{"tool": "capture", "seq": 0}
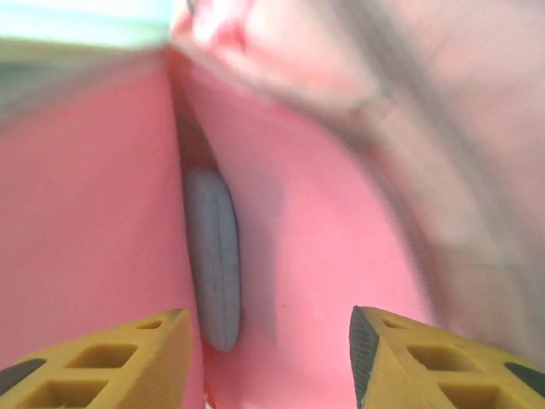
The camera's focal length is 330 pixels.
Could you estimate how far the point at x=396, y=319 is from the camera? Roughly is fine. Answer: 0.08 meters.
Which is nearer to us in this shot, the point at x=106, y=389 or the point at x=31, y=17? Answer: The point at x=106, y=389.
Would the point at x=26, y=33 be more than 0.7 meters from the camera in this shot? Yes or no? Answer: No.
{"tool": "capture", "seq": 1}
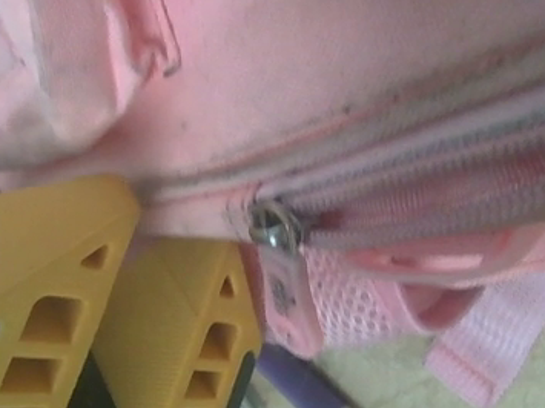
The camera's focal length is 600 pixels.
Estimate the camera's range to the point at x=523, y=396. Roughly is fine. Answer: 0.16 meters.
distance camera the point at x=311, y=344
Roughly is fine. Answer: 0.12 meters.
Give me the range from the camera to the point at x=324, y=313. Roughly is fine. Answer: 0.12 meters.
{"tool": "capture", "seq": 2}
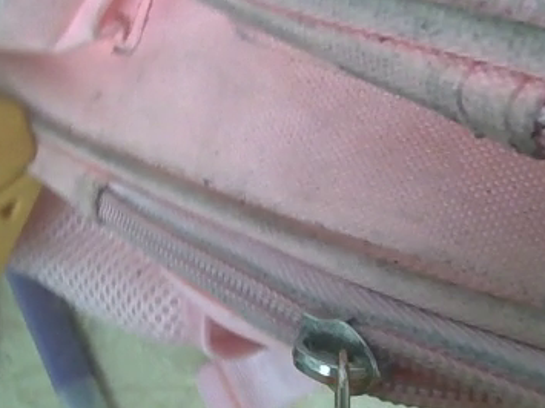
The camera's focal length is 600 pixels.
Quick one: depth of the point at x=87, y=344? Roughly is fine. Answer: 0.26 meters.
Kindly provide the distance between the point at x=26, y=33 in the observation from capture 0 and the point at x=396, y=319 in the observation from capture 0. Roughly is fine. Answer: 0.58 meters.
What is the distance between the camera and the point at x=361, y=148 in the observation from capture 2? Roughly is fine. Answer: 0.11 meters.
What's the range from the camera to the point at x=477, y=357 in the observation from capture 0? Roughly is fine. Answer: 0.06 meters.
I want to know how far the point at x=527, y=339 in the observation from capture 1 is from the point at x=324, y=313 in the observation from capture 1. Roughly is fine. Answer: 0.07 meters.
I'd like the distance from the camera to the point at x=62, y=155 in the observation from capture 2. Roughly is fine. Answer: 0.15 meters.
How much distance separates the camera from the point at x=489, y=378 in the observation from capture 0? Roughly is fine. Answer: 0.06 meters.
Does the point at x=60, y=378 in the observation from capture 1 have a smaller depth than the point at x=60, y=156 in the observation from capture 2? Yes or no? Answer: Yes.
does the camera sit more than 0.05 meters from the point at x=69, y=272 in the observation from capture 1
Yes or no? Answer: Yes.
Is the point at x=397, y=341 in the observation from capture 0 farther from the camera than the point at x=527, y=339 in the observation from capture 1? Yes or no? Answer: No.
